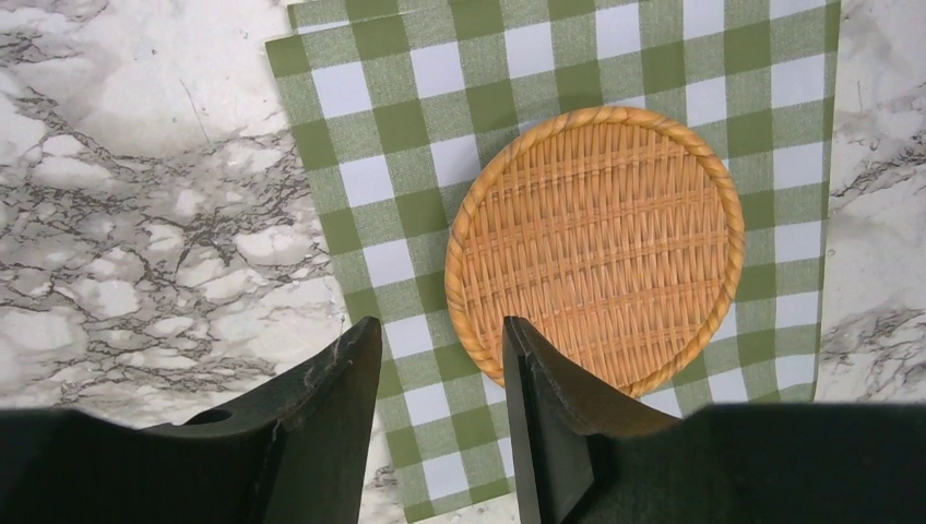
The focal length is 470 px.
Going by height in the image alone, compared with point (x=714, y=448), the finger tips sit higher.
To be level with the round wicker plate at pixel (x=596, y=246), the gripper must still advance 10.6 centimetres.
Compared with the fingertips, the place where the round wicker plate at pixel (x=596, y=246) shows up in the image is higher.
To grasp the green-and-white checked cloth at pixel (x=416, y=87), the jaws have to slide left.
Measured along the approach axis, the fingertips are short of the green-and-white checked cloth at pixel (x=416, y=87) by 15.0 centimetres.
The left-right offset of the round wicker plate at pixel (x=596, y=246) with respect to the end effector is 8.4 centimetres to the right.
